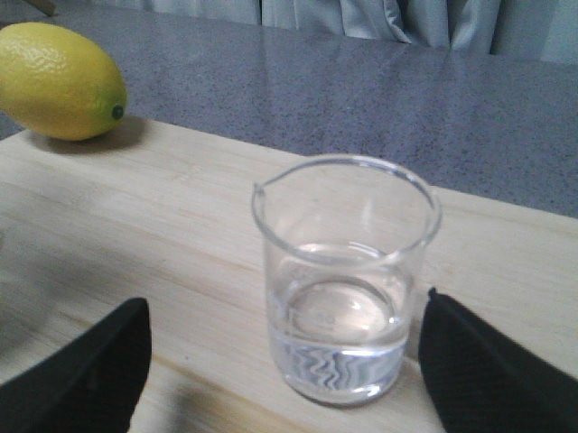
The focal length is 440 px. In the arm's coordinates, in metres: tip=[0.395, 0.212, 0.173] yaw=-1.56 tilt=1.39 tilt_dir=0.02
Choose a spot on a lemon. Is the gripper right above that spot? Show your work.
Lemon: at (63, 90)
Spot straight below the gripper: (299, 397)
Gap right in the picture ≈ -0.120 m
Gap up in the picture ≈ 0.156 m
Picture right, in the arm's axes = (cos(yaw), sin(yaw)) = (cos(-1.56), sin(-1.56)) = (0.011, -1.000)
Picture up, in the arm's axes = (-sin(yaw), cos(yaw)) = (1.000, 0.011)
Move = gap right · picture right + gap up · picture up = -0.120 · (0.011, -1.000) + 0.156 · (1.000, 0.011) = (0.155, 0.122) m
New position = tip + move = (0.395, 0.212) + (0.155, 0.122) = (0.550, 0.334) m
Distance to move = √(0.155² + 0.122²) = 0.197 m
Lined up (within 0.02 m)? 0.197 ≥ 0.02, so no
